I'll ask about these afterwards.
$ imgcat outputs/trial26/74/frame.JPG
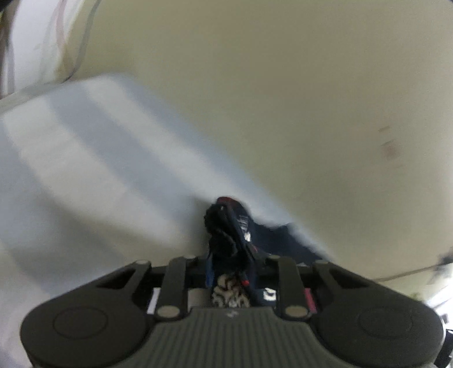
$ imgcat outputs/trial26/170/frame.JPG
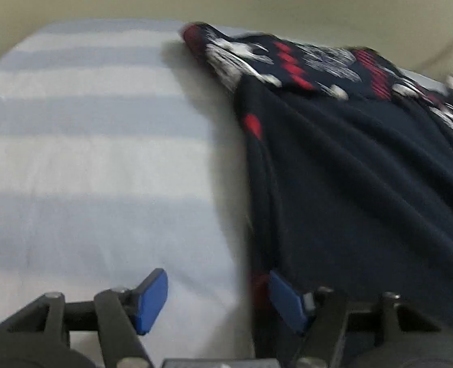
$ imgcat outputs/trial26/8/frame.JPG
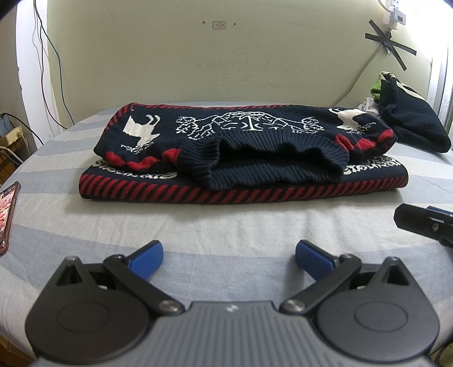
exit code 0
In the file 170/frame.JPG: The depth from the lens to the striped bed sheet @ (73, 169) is 19.0 cm.
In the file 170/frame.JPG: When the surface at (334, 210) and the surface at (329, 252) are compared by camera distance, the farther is the surface at (334, 210).
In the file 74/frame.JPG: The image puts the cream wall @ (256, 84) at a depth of 24.1 cm.
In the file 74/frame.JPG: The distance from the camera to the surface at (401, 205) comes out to 30.5 cm.
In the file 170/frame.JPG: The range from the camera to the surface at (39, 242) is 15.1 cm.
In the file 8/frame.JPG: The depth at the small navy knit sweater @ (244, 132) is 22.7 cm.
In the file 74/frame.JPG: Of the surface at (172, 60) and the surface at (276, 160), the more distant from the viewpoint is the surface at (276, 160).
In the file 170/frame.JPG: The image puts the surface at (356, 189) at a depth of 19.8 cm.
